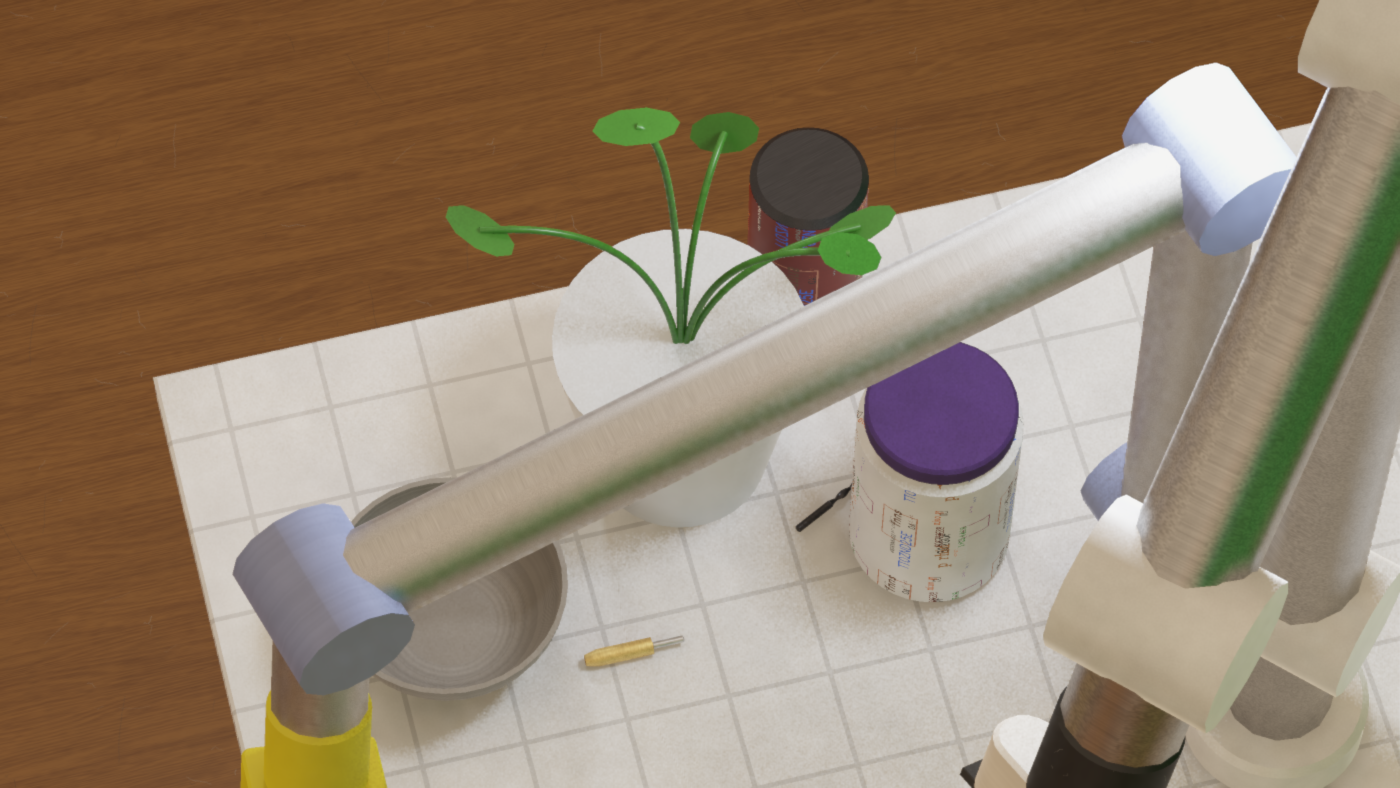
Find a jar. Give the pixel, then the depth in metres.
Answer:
[936, 475], 2.738 metres

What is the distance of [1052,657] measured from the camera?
2.852m

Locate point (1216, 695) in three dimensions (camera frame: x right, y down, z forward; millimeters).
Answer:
(225, 131, 2255)

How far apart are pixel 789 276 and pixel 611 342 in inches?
5.49

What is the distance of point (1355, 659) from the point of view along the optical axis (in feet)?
8.819

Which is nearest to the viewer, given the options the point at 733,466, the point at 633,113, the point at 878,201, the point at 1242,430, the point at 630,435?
the point at 1242,430

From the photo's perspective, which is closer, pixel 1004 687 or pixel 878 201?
pixel 1004 687

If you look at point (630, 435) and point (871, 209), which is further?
point (871, 209)

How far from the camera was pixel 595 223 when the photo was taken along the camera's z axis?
399.0 cm

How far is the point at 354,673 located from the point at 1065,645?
358 mm

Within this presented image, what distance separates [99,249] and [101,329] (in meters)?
0.071

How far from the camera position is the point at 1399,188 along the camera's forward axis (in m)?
2.197

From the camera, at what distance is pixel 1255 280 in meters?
2.228

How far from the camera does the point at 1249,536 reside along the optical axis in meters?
2.253

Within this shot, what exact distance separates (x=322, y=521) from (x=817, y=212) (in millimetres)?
512

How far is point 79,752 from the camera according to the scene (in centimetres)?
377.2

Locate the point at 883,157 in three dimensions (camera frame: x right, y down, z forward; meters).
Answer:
(0.142, -0.183, 4.021)

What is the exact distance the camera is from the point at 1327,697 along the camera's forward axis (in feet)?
9.074
